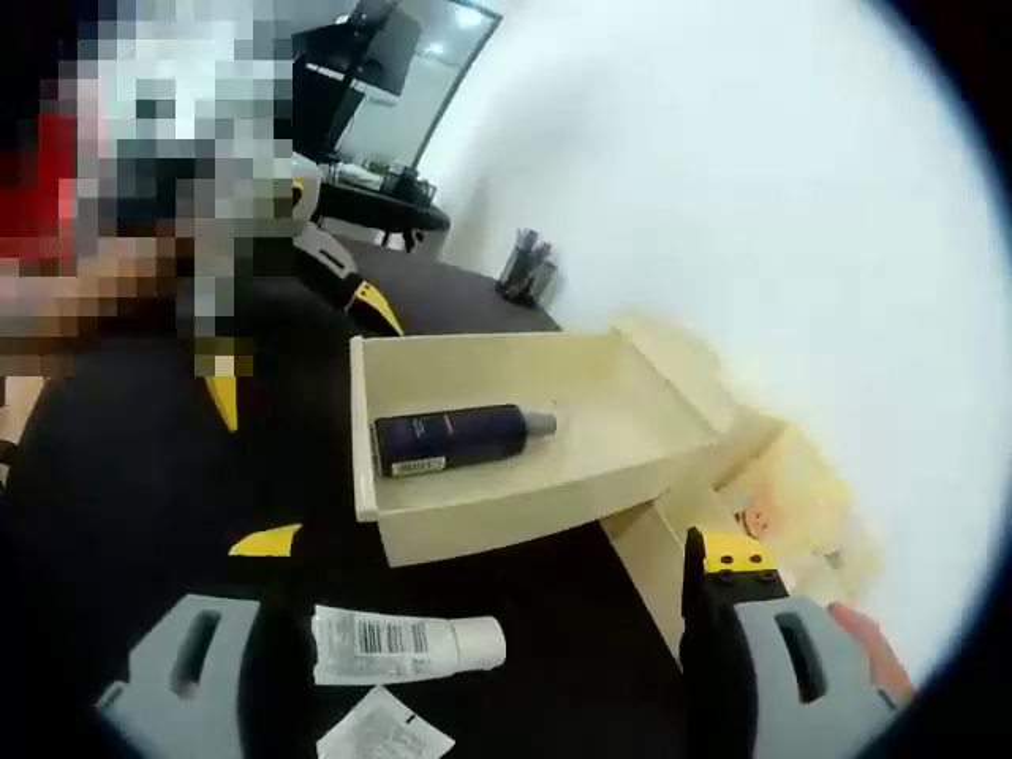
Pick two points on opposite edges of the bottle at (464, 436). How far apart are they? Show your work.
Physical size ≈ 3.3 cm
Endpoints: (461, 408), (468, 465)
Apparent size = √((468 − 461)² + (465 − 408)²) = 57 px
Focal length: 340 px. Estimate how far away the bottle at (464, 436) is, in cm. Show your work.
Depth = focal length × physical size ÷ apparent size = 340 × 3.3 ÷ 57 = 19.7 cm
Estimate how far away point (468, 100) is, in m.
1.38
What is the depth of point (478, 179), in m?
1.05
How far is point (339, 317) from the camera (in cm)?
31.9
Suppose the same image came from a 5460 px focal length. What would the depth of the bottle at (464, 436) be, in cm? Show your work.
Depth = focal length × physical size ÷ apparent size = 5460 × 3.3 ÷ 57 = 316.1 cm
